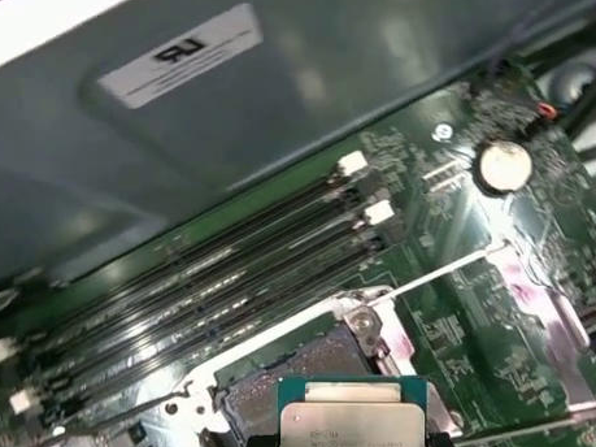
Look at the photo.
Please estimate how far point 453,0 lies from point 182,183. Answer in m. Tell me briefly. My estimate is 0.097 m.
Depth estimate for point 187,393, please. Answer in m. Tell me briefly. 0.199 m.
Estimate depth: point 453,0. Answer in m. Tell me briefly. The depth is 0.139 m.
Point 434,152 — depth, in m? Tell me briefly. 0.206 m or so.
